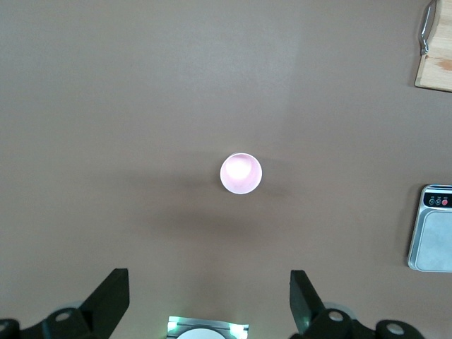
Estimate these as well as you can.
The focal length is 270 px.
Operator: How much do the fingers need to go left or right to get in line with the pink cup?
Robot: The sideways correction needed to align the end effector with the pink cup is 1.5 inches to the right.
Operator: Tell me how much farther the gripper must advance to line up with the pink cup.
Robot: Measured along the approach axis, the fingertips are short of the pink cup by 16.5 inches.
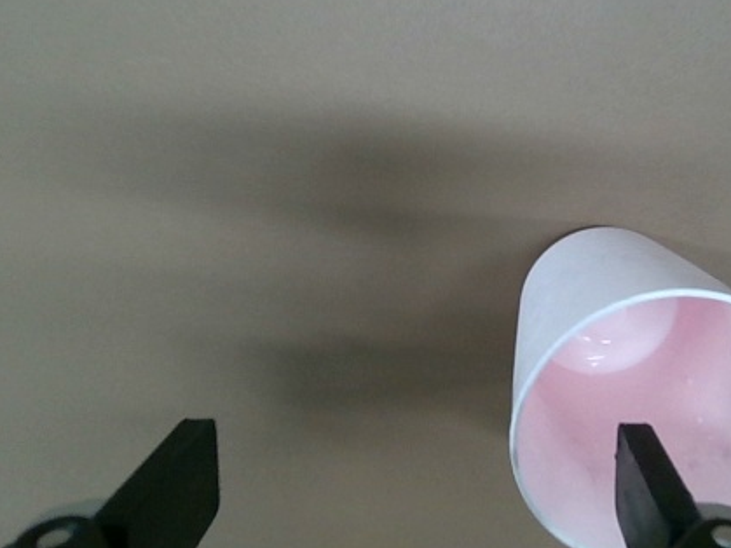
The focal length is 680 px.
Operator: How much do the fingers need to go left or right to get in line with the pink cup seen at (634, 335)?
Robot: The sideways correction needed to align the end effector with the pink cup is 2.8 inches to the right.
Operator: Tell me how much farther the gripper must advance to line up with the pink cup.
Robot: Measured along the approach axis, the fingertips are short of the pink cup by 3.0 inches.
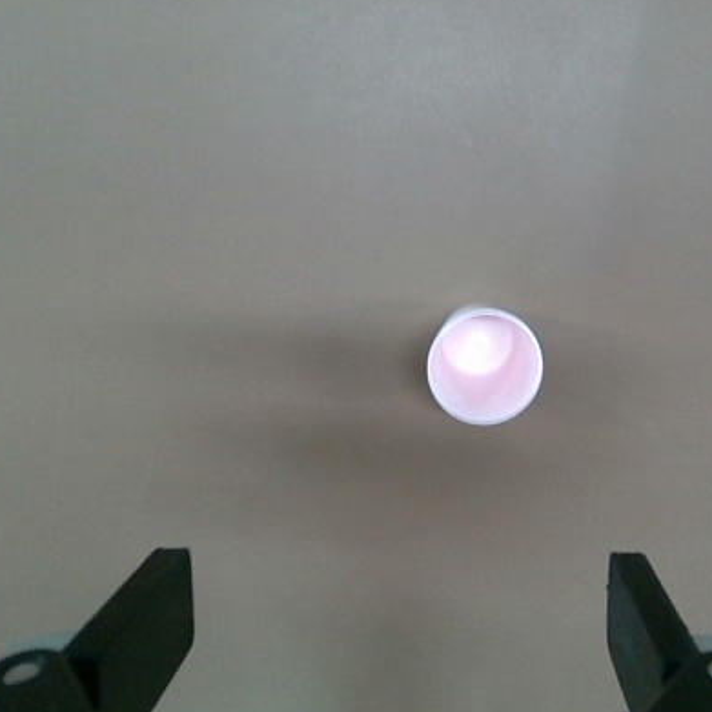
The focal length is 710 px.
Operator: How much do the fingers need to go left or right to get in line with the pink cup?
Robot: The sideways correction needed to align the end effector with the pink cup is 1.5 inches to the right.
Operator: Tell me how much farther the gripper must advance to line up with the pink cup.
Robot: Measured along the approach axis, the fingertips are short of the pink cup by 15.0 inches.
